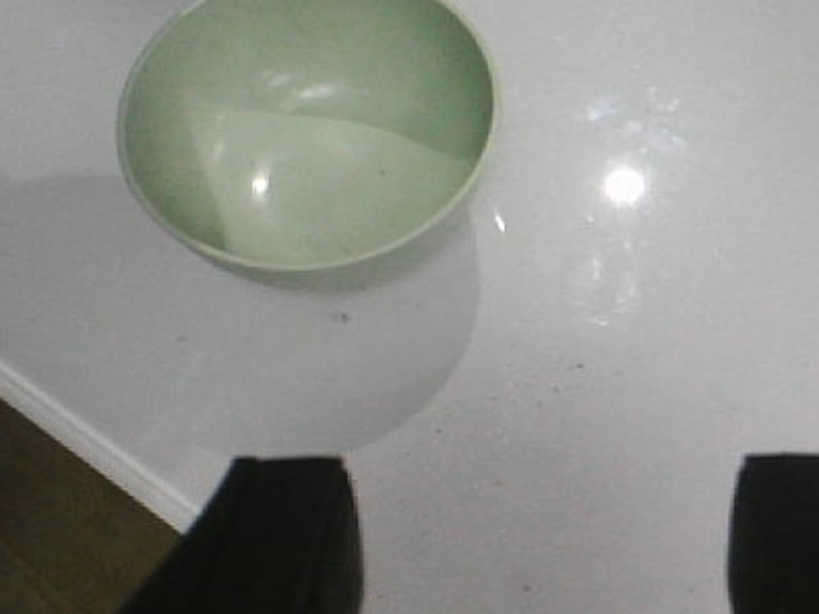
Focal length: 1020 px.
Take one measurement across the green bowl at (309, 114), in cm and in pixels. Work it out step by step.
True size ≈ 13.1 cm
Edges: (117, 134), (493, 105)
Apparent size = sqrt((493 - 117)^2 + (134 - 105)^2) = 377 px
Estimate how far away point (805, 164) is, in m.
0.425
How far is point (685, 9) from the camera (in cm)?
46.4
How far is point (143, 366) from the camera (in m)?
0.376
